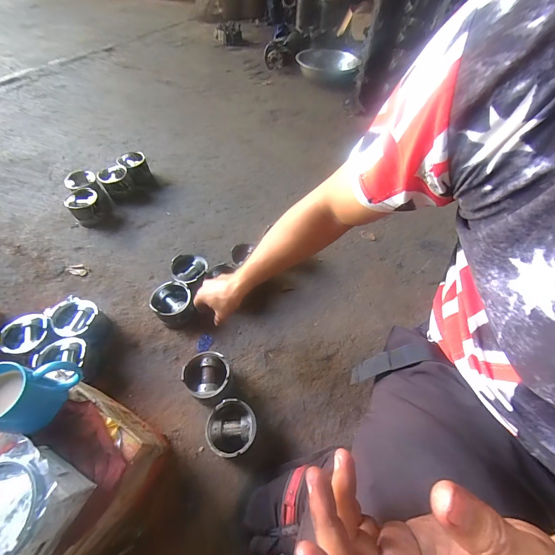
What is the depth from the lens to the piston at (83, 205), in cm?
88.3
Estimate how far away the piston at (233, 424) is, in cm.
54.5
